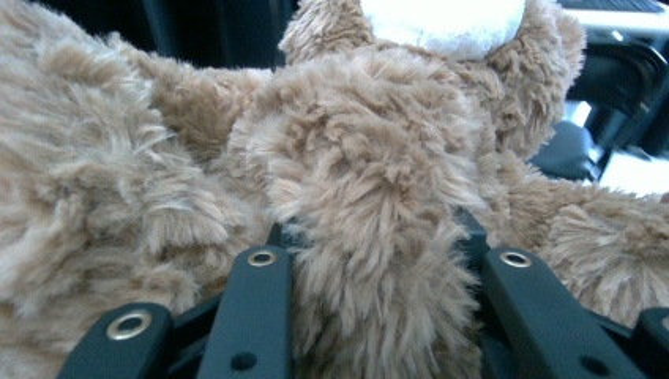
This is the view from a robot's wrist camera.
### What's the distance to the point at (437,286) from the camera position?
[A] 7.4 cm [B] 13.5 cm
A

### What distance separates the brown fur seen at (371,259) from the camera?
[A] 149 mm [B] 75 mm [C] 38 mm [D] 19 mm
B

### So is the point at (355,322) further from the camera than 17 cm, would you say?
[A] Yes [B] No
B

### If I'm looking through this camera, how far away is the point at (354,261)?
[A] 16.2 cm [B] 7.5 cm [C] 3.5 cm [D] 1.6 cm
B

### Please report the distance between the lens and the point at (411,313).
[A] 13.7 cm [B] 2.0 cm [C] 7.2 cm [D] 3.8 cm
C

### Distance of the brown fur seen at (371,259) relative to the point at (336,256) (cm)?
0.8 cm

